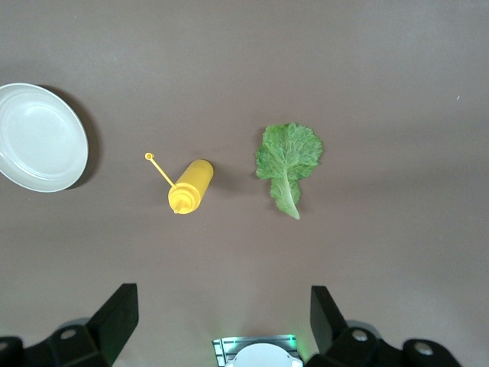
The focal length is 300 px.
Which side of the gripper, right or left, faces toward the yellow squeeze bottle at (x=186, y=194) in the camera image?
left
A bar sliding in from the left side of the image would reach which one last, the yellow squeeze bottle at (x=186, y=194) or the green lettuce leaf?
the green lettuce leaf
Which edge of the image, left or right, is the gripper closer to than the green lettuce leaf is?
left
